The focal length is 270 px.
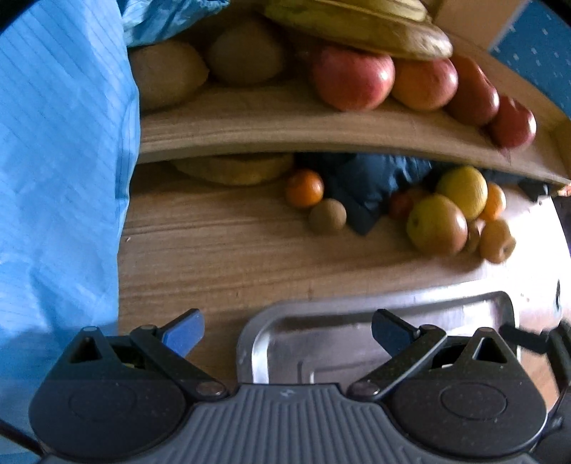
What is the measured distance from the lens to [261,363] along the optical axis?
0.172 m

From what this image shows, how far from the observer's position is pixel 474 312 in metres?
0.215

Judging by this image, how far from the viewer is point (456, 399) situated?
1.80 inches

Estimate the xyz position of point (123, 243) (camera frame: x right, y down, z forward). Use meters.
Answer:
(-0.135, -0.003, 0.187)

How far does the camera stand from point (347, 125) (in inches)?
6.83

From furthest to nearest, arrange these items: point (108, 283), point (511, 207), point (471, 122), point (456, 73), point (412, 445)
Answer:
point (511, 207)
point (471, 122)
point (456, 73)
point (108, 283)
point (412, 445)

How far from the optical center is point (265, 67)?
0.152 m

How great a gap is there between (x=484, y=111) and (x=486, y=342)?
0.224m

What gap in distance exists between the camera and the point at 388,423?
4.4 cm

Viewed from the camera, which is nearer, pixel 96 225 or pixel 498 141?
pixel 96 225

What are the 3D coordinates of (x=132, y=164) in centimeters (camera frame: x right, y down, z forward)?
(-10.1, -5.3, 14.4)

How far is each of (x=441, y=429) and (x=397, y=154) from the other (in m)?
0.194

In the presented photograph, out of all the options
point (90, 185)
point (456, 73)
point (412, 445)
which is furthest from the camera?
point (456, 73)

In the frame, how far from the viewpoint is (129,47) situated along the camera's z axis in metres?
0.106

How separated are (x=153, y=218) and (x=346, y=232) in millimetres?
162

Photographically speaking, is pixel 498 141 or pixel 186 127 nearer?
pixel 186 127

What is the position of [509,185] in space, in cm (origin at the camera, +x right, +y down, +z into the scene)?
(33.5, -9.3, 28.8)

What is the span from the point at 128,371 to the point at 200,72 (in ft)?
0.572

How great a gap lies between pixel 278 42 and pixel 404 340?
0.191 m

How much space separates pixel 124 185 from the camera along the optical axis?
0.514 feet

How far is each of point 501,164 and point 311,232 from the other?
22.2 centimetres

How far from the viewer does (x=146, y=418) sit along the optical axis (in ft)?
0.138

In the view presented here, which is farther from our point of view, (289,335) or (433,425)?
(289,335)
